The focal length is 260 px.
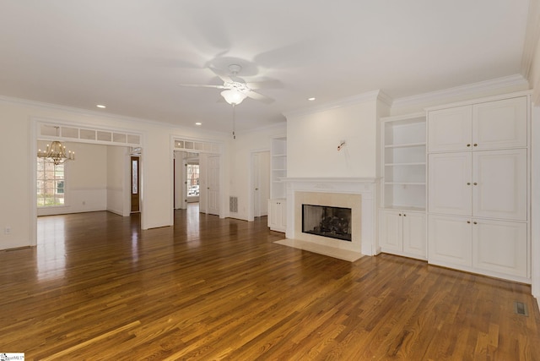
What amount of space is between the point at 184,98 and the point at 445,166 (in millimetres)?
4377

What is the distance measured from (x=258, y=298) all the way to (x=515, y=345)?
224cm

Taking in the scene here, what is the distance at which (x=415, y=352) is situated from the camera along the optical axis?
2023 millimetres

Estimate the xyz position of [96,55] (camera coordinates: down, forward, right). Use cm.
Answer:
(-145, 306, -202)

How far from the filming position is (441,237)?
3857mm

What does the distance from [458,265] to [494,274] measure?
38 cm

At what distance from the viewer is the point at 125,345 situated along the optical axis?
2.08 meters

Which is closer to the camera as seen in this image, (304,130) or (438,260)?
(438,260)

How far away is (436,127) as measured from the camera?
153 inches

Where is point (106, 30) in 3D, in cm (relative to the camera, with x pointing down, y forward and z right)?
(-145, 255, -159)

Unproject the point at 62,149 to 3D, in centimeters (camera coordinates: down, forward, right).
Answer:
(-103, 868, -684)

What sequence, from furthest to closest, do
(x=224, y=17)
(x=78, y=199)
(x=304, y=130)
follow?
(x=78, y=199), (x=304, y=130), (x=224, y=17)

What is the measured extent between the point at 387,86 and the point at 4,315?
17.8 feet

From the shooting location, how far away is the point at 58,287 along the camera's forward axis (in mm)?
3182

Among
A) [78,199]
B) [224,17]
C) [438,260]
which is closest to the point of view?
[224,17]

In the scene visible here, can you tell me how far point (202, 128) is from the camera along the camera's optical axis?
24.7ft

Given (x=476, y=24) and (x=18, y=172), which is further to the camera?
(x=18, y=172)

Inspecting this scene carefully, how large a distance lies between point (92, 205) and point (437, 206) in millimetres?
11208

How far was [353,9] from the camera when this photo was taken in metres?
2.27

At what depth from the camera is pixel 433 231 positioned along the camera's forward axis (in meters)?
3.93

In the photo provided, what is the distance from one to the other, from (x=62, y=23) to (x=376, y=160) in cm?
441

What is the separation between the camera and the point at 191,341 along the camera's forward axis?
2146mm

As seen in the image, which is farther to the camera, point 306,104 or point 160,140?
point 160,140
